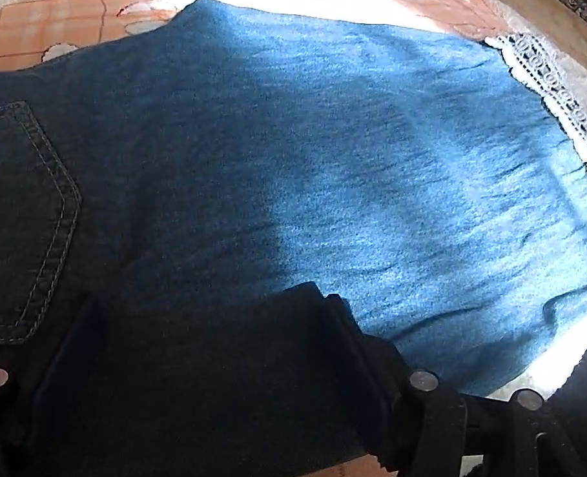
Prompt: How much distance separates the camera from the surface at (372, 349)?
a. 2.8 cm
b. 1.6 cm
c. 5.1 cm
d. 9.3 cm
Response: d.

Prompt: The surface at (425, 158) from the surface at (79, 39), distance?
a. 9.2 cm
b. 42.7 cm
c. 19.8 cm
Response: c.

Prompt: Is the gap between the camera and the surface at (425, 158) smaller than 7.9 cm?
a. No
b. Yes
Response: a.

